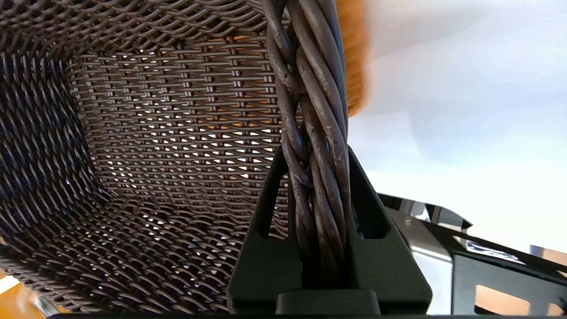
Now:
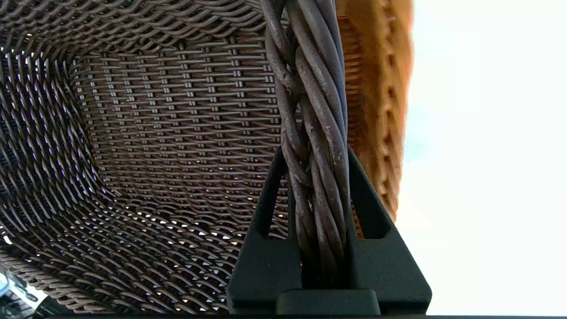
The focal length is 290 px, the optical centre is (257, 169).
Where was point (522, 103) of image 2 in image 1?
out of view
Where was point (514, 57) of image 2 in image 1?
out of view
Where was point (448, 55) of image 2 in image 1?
out of view
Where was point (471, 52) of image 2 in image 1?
out of view
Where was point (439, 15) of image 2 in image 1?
out of view
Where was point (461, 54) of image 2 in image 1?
out of view
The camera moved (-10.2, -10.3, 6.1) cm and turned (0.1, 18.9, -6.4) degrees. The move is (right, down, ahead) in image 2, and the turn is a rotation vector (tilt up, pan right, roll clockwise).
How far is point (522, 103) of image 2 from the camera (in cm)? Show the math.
Match in image 1: out of view, so can't triangulate
Depth by eye ≈ 27.1 cm
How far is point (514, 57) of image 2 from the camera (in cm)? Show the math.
Match in image 1: out of view, so can't triangulate
Depth by eye ≈ 25.6 cm
